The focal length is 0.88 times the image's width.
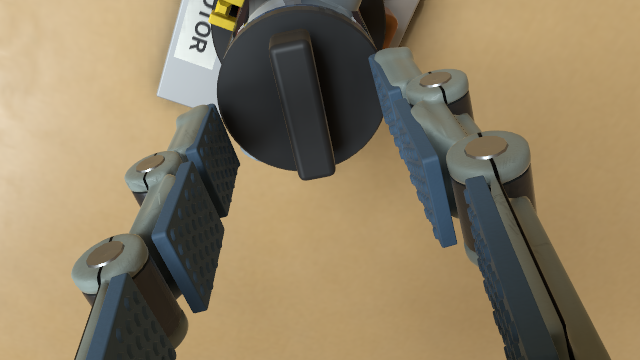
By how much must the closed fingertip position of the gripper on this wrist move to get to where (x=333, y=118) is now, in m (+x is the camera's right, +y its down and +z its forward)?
(0.010, -0.009, 0.028)

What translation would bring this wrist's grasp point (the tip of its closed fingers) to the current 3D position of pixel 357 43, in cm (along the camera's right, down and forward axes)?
(1.8, -3.3, 1.5)

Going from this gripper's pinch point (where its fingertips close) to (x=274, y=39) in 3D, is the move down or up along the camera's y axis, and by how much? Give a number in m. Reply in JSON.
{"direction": "up", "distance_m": 0.031}

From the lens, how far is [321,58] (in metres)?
0.187

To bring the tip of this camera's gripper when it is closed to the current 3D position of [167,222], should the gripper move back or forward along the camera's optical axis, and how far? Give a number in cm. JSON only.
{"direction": "back", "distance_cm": 4.5}

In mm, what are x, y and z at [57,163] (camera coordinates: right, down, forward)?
(-166, -10, 356)

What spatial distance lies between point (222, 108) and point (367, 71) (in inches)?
2.02

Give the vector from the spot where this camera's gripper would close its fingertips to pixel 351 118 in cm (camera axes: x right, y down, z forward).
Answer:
(1.6, -0.9, 2.8)

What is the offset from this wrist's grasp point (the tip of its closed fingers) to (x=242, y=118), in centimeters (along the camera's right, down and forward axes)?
(-2.2, -0.9, 2.6)

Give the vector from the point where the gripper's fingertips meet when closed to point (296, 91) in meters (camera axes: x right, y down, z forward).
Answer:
(-0.002, -0.015, 0.004)

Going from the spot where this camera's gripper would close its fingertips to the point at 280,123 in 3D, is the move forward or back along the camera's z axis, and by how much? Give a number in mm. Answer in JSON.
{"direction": "forward", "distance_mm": 28}

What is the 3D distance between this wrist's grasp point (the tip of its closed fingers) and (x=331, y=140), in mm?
34

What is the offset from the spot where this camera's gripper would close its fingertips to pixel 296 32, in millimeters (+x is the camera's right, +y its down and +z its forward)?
(-2, -34, 6)

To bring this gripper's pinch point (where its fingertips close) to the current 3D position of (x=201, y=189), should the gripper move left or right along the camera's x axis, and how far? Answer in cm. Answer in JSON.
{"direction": "left", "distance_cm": 2.6}

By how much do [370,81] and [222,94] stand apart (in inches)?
1.99

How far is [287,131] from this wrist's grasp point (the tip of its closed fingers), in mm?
31

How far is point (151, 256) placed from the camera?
0.428 ft

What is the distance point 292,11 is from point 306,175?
53 mm

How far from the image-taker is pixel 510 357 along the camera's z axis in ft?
0.298

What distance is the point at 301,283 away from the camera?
0.414 m
